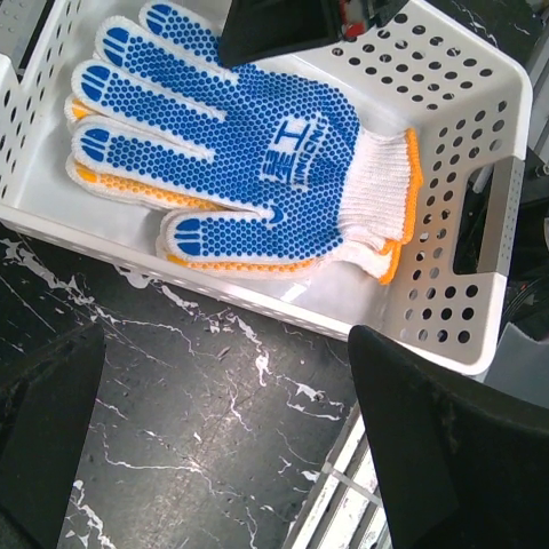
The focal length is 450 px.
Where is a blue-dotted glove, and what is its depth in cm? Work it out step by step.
Pixel: (271, 145)
Edge pixels: (73, 76), (390, 245)
Span in pixels = √((390 - 73)² + (245 - 76)²) = 359 px
Physical span ≈ 22.2 cm
Distance from the camera = focal length · physical span / span in pixels = 450 · 22.2 / 359 = 27.8 cm
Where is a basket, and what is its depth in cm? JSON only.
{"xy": [421, 73], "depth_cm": 31.6}
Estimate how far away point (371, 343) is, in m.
0.13
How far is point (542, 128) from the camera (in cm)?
42.3
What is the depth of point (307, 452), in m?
0.30
